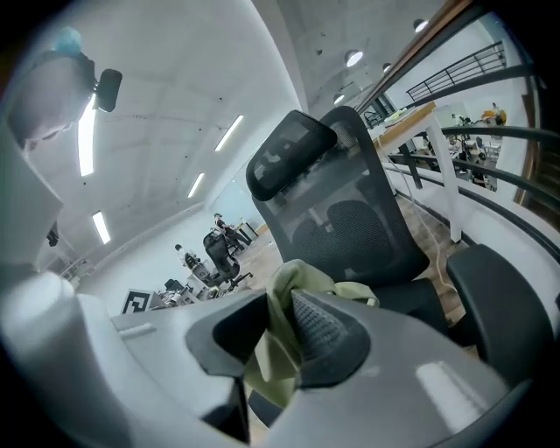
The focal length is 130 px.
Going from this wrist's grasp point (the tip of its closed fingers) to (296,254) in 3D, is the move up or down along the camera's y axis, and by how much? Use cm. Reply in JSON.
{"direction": "down", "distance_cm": 5.7}

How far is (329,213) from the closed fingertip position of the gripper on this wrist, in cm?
33.6

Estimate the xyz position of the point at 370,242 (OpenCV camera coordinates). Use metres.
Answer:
(0.250, 0.049, 0.319)

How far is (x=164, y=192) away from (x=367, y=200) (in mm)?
5998

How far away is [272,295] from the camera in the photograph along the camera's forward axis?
9.6cm

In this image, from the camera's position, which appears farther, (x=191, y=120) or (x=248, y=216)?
(x=248, y=216)

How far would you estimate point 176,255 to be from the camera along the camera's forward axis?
3.990 metres

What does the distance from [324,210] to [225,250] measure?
197.5cm

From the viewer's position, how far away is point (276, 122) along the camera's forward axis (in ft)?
11.696

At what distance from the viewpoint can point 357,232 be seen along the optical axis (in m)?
0.339

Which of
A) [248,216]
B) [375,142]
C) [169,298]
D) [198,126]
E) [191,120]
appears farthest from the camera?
[248,216]

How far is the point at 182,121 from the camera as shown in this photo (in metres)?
2.308

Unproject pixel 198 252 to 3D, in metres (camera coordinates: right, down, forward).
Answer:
(-3.175, 1.080, 4.646)

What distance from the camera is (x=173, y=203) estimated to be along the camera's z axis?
13.888 feet

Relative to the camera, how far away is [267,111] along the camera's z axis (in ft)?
11.222

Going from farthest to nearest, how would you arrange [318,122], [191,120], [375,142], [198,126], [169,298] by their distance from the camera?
[198,126] > [191,120] > [169,298] > [375,142] > [318,122]

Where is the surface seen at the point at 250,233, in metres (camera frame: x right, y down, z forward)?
(-1.145, 0.333, 5.193)

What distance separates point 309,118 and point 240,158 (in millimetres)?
4868

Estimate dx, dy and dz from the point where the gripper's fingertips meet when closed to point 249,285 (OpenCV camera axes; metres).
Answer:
(-0.484, 0.959, 1.948)

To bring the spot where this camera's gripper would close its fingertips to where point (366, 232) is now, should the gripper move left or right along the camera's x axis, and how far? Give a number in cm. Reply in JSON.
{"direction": "right", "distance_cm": 24.4}

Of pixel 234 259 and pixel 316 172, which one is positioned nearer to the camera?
pixel 316 172

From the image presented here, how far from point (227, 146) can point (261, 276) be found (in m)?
4.495

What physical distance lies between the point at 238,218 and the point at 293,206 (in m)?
5.192

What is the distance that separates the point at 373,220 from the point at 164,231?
589.4 centimetres

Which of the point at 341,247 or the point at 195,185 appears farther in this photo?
the point at 195,185

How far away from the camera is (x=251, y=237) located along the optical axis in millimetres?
5223

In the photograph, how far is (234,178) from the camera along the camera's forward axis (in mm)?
4747
